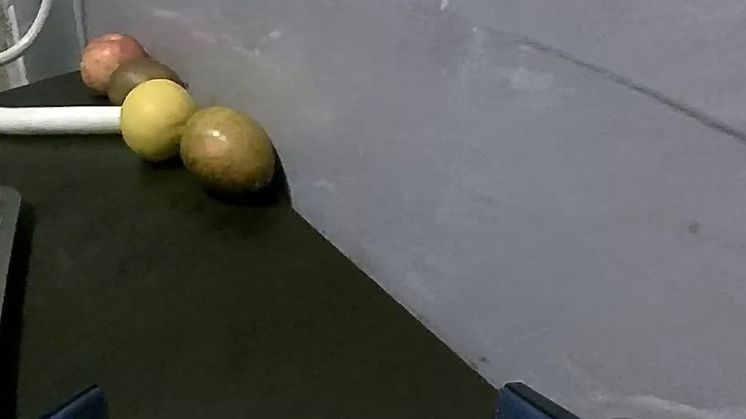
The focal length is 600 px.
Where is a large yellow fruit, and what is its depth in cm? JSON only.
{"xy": [158, 109], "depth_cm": 37.9}
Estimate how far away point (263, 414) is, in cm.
23.7
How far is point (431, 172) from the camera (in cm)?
24.2
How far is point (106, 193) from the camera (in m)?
0.381
